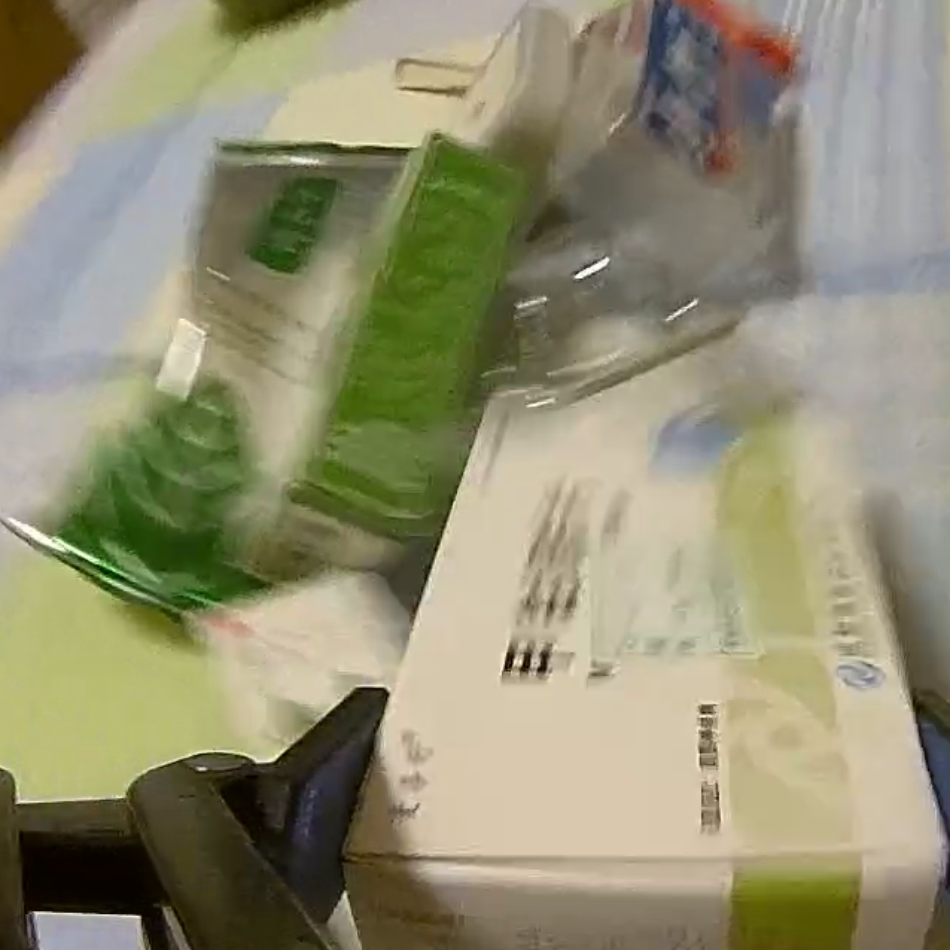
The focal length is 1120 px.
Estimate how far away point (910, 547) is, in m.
0.232
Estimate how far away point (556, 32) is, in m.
0.317
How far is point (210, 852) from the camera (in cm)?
7.8
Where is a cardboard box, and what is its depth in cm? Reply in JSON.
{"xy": [644, 754], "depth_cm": 12.1}
